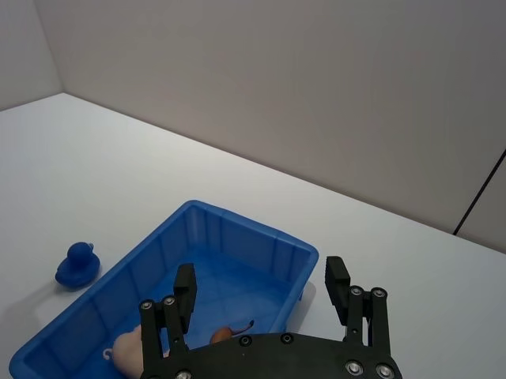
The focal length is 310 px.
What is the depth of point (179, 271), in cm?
16.6
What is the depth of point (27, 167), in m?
0.564
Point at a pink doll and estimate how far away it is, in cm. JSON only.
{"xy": [127, 350], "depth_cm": 28.9}
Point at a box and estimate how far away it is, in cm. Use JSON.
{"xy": [238, 238], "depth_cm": 38.8}
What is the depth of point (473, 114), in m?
0.381
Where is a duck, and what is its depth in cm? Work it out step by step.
Location: (76, 264)
Edge pixels: (67, 288), (93, 245)
Span in the image = sqrt((93 - 67)**2 + (288 - 245)**2) = 50 px
Real span ~ 5.6 cm
Distance = focal length * real span / span in the image = 310 * 5.6 / 50 = 34.7 cm
